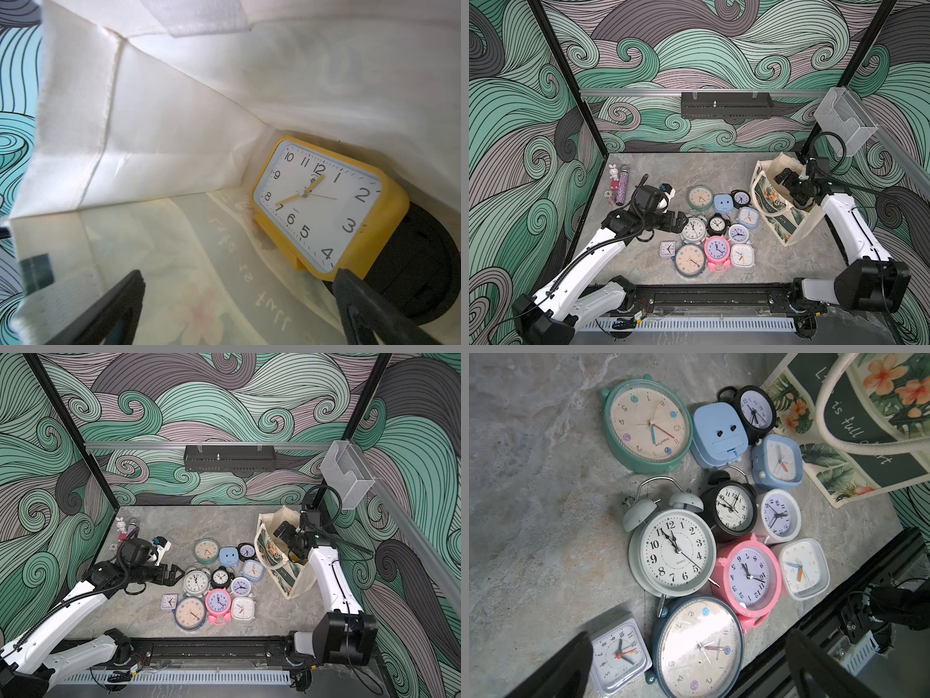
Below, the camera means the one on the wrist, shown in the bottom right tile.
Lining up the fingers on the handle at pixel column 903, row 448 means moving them 29 cm to the right and 5 cm up.
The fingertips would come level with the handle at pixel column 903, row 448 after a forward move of 23 cm.
